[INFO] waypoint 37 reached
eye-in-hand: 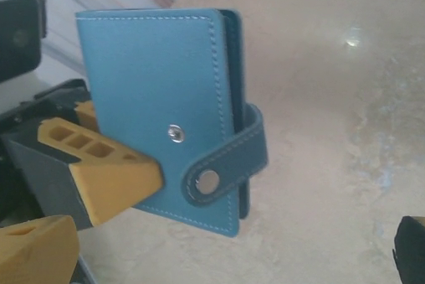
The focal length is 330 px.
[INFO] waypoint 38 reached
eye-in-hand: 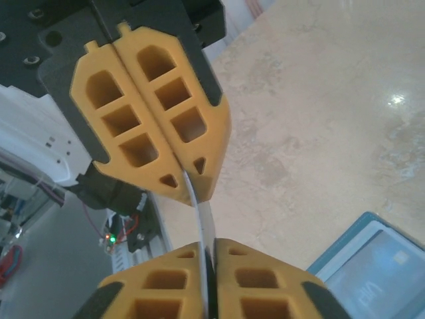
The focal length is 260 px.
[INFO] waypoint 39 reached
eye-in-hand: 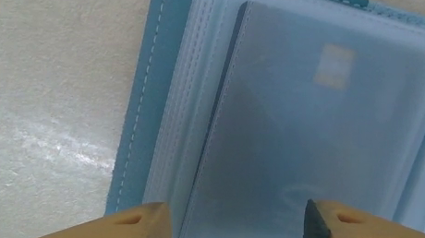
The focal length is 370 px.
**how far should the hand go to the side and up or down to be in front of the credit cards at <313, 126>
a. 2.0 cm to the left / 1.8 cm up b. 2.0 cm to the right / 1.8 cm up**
b. 2.0 cm to the right / 1.8 cm up

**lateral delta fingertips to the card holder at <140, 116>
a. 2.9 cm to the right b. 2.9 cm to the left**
b. 2.9 cm to the left

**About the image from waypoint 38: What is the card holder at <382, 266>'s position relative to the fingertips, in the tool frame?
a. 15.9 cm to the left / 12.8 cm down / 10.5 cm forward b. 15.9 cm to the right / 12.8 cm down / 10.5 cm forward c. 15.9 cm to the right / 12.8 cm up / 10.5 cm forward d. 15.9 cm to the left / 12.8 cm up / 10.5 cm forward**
b. 15.9 cm to the right / 12.8 cm down / 10.5 cm forward

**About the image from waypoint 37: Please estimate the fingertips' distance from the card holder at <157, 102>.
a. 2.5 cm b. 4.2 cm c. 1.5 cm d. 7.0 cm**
d. 7.0 cm

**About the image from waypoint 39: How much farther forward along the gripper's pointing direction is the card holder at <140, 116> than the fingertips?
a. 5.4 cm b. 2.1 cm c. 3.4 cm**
b. 2.1 cm

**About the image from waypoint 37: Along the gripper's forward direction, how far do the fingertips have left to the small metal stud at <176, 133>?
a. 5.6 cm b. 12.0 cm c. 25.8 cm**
a. 5.6 cm

